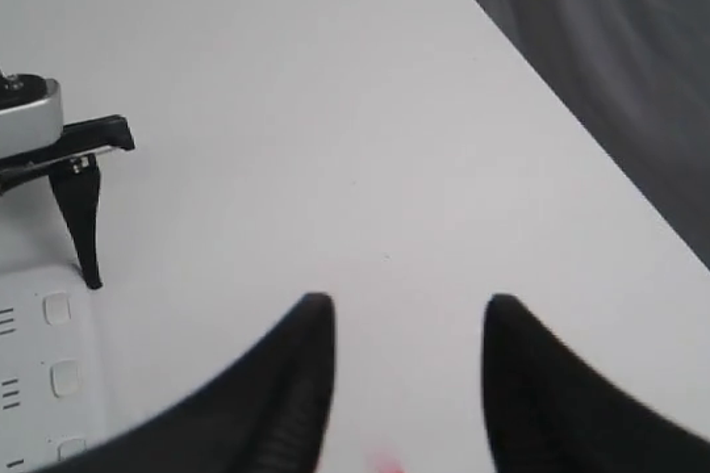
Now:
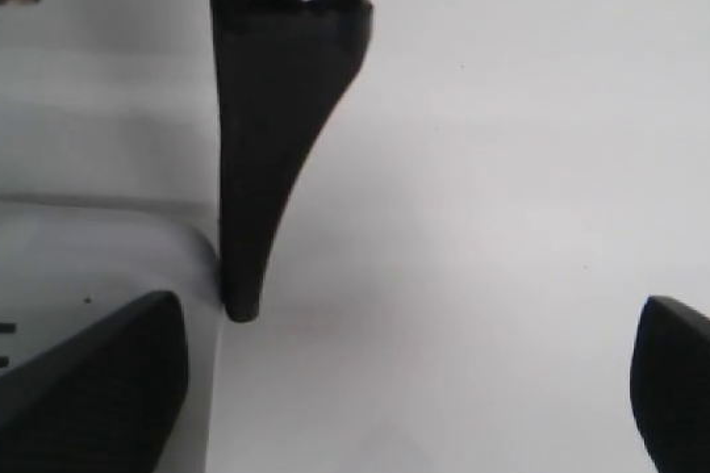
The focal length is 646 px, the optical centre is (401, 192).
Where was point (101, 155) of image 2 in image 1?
[25, 256]
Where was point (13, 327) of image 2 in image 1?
[12, 309]
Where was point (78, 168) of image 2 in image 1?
[16, 263]
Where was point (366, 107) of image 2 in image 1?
[140, 203]
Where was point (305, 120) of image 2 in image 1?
[90, 206]
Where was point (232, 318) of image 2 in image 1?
[92, 289]
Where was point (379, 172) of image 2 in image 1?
[152, 228]
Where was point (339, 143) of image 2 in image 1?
[131, 221]
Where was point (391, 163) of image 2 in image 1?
[157, 222]
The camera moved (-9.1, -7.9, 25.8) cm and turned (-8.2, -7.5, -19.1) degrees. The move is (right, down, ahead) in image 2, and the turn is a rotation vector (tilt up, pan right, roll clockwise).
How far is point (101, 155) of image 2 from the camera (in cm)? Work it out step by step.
Same point in image 1: (25, 256)
Lens distortion: small
Without the rotation = (25, 256) rotated by (8.2, 7.5, 19.1) degrees = (141, 58)
Disparity in y = 58 - 155 = -97 px
Pixels from centre = 58 - 192 = -134 px
Depth = (focal length * move down - pixels from centre * move ahead) / disparity = (646 * (-7.9) - (-134) * 25.8) / (-97) = (-5103.4 - (-3457.2)) / (-97) = -1646.2 / (-97) = 17.0 cm
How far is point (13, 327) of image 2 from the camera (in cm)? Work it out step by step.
Same point in image 1: (12, 309)
Lens distortion: small
Without the rotation = (12, 309) rotated by (8.2, 7.5, 19.1) degrees = (118, 102)
Disparity in y = 102 - 327 = -225 px
Pixels from centre = 102 - 192 = -90 px
Depth = (focal length * move down - pixels from centre * move ahead) / disparity = (646 * (-7.9) - (-90) * 25.8) / (-225) = (-5103.4 - (-2322)) / (-225) = -2781.4 / (-225) = 12.4 cm
